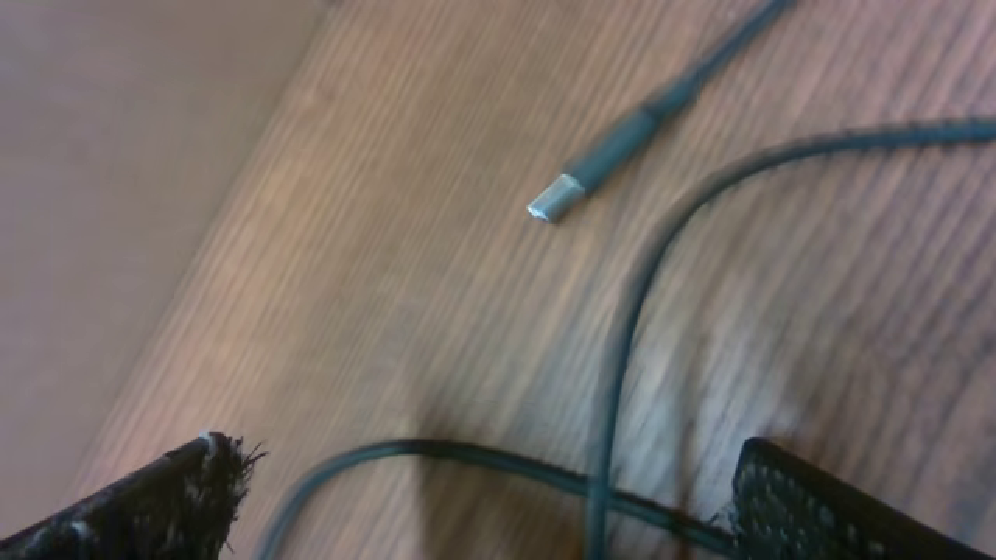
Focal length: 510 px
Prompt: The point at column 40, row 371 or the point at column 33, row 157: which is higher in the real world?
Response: The point at column 33, row 157.

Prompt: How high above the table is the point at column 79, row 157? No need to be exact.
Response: 6 centimetres.

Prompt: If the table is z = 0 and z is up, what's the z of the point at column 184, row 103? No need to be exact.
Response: 3 centimetres.

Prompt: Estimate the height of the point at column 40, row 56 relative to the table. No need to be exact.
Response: 8 centimetres.

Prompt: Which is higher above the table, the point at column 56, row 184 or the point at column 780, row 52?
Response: The point at column 56, row 184.

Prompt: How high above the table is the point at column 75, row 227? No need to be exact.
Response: 5 centimetres.

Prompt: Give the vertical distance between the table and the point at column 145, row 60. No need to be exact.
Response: 5 centimetres.

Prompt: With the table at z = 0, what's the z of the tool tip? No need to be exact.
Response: 4 centimetres.

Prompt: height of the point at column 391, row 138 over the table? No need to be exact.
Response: 0 centimetres.

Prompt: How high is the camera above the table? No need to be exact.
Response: 13 centimetres.

